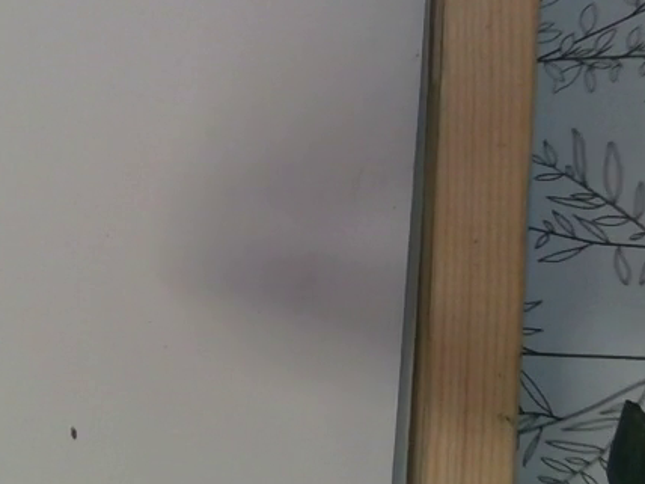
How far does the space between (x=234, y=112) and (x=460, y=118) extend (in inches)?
1.93

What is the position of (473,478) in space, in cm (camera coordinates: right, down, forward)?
(2.6, 4.0, 11.1)

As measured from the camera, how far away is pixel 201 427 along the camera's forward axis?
5.51 inches

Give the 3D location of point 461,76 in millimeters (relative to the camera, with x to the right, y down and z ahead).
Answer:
(25, -30, 118)

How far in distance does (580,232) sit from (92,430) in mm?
114

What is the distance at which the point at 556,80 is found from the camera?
120mm

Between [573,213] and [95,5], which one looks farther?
[95,5]

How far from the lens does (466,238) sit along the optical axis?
0.12 meters

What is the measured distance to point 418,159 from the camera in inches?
5.02

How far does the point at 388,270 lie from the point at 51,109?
91 millimetres

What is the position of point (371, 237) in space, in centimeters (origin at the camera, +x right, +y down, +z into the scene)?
(0.9, -0.1, 13.0)

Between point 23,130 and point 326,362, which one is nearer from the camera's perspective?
point 326,362

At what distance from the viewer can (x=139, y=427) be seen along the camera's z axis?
0.14m

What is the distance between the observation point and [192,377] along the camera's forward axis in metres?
0.14

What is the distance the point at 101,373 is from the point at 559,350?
0.10m

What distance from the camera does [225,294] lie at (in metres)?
0.14

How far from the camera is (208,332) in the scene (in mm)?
140

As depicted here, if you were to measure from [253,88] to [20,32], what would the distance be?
0.07 meters

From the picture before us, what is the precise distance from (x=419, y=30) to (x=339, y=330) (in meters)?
0.06

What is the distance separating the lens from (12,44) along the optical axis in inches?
6.19
